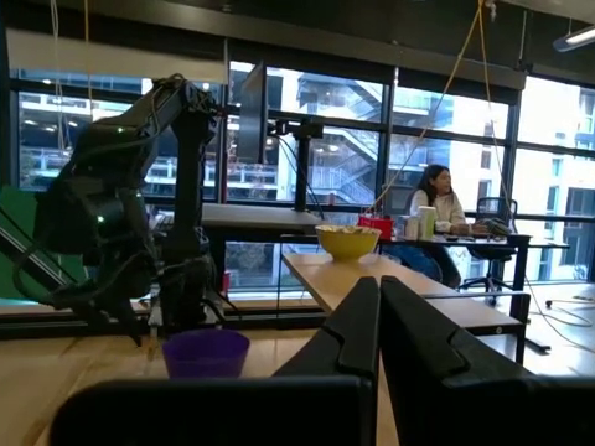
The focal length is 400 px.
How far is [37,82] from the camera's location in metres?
2.994

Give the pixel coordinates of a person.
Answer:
(435, 205)

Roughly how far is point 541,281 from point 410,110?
2.242m

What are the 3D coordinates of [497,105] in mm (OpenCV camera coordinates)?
(1881, -1100, 3588)

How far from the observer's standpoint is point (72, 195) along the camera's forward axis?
0.438 m

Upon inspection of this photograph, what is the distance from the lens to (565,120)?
3.720 meters

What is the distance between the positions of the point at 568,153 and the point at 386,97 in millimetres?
2022

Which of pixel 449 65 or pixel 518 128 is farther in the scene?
pixel 518 128

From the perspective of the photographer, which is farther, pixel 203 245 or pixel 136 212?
pixel 203 245

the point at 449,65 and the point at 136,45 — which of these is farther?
the point at 449,65

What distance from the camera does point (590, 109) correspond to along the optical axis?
3738mm

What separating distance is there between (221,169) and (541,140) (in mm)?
3039

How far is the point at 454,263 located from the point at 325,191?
1271mm

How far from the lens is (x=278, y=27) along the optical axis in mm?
3100

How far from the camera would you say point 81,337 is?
0.697 metres

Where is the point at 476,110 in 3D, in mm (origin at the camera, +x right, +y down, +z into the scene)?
(1656, -1035, 3551)

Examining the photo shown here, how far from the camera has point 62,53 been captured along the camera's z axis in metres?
2.990

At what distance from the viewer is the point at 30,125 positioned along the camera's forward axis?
303.5 centimetres
